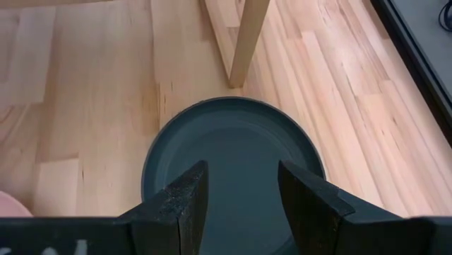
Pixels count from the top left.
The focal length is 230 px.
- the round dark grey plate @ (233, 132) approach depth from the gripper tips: 16.2cm
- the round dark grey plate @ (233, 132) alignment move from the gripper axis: 0.1cm to the right / 4.5cm down
